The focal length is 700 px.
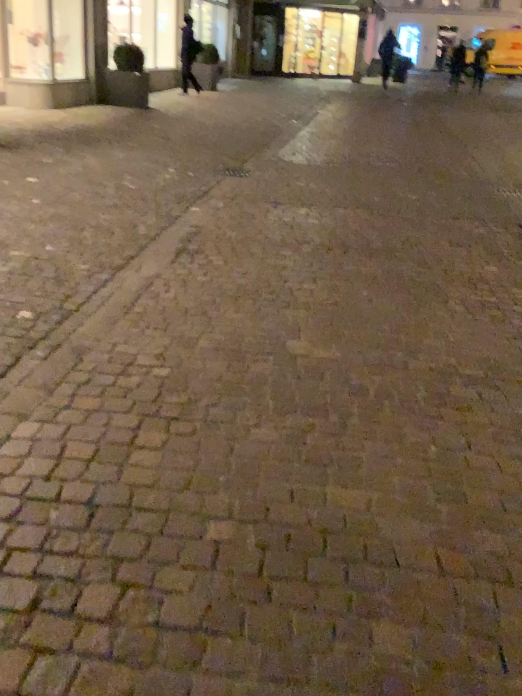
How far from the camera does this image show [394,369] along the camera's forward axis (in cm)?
311

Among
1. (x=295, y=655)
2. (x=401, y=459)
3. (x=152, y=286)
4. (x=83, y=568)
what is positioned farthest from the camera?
(x=152, y=286)

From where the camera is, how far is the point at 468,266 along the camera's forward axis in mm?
4773

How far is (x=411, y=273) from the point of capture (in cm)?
449

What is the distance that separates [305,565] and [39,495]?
828mm

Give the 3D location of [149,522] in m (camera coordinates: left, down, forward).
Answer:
(0.32, 0.50, 2.01)

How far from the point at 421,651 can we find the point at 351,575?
0.90 ft

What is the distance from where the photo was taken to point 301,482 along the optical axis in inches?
88.2

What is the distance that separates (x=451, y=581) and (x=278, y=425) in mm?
895

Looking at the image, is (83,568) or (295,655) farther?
(83,568)

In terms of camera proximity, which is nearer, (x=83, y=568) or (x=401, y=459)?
(x=83, y=568)

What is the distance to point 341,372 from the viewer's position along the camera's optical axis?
3032 mm

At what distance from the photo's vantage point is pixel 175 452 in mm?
2367

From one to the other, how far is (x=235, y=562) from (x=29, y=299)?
2.27m

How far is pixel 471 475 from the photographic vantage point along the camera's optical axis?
2.36m

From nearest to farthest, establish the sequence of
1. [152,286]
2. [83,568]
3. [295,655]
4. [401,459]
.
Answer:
[295,655] < [83,568] < [401,459] < [152,286]

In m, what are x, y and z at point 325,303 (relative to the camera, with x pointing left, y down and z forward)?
(-0.35, -0.24, 3.83)

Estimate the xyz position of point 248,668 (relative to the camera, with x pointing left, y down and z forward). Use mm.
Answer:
(27, 706, 1558)

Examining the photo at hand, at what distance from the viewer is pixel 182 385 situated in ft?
9.30

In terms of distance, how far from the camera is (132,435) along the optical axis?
245cm

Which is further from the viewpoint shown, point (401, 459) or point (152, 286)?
point (152, 286)

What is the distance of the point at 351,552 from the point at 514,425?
110 centimetres

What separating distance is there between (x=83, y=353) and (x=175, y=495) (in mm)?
1162
